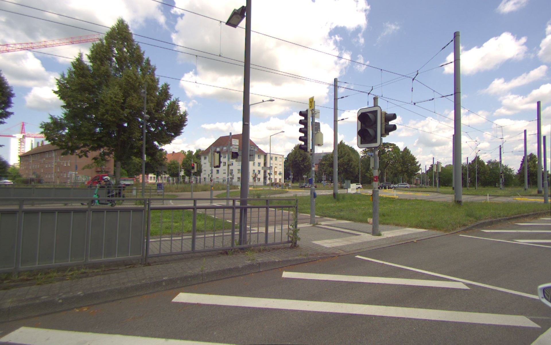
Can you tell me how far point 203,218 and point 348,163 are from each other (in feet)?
216

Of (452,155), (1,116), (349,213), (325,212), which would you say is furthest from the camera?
(1,116)

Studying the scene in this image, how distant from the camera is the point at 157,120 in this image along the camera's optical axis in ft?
87.1

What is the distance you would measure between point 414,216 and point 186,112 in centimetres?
2210

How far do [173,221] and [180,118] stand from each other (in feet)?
61.6

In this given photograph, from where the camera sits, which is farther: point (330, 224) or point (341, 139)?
point (341, 139)

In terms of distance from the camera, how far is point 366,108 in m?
7.27

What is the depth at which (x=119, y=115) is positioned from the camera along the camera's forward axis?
850 inches

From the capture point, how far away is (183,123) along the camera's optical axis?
26.2 metres

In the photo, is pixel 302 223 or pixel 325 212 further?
pixel 325 212

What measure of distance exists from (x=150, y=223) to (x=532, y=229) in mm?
11172

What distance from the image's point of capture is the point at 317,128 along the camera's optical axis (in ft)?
32.8

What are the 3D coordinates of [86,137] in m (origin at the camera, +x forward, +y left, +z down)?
(23.66, 15.97, -2.95)

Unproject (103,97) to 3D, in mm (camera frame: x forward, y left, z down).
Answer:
(21239, 13119, -5587)

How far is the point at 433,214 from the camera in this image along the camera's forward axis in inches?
381

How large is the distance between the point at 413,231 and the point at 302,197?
12896 mm

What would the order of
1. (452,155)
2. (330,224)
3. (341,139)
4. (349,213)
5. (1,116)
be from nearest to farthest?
(330,224)
(349,213)
(452,155)
(1,116)
(341,139)

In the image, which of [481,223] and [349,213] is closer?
[481,223]

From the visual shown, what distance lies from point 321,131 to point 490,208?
23.6 feet

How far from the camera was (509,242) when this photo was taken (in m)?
6.49

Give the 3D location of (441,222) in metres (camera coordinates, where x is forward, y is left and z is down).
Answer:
(8.31, -4.83, 1.36)

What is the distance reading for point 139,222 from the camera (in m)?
8.90

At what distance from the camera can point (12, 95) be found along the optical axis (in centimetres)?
2195
